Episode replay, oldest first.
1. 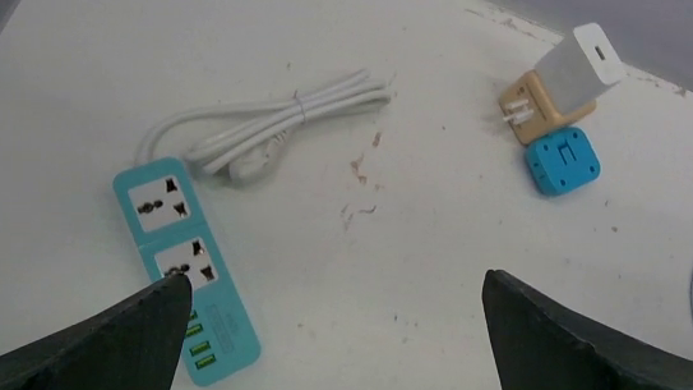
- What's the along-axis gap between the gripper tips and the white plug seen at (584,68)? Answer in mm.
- about 260 millimeters
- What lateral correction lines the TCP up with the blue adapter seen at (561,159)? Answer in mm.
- right by 194 millimeters
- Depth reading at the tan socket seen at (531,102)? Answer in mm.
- about 455 millimeters
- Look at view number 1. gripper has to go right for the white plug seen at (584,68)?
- yes
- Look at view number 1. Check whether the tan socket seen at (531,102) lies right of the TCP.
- yes
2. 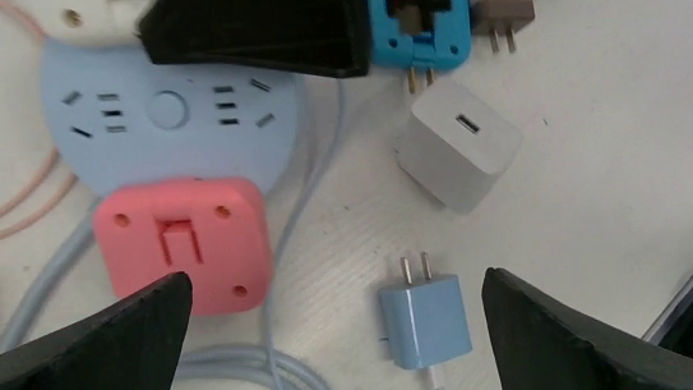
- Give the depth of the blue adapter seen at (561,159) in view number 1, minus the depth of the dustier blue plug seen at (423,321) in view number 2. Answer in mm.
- 202 millimeters
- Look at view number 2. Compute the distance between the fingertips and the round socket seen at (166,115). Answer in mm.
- about 97 millimeters
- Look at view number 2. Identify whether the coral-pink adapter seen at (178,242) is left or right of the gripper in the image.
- left
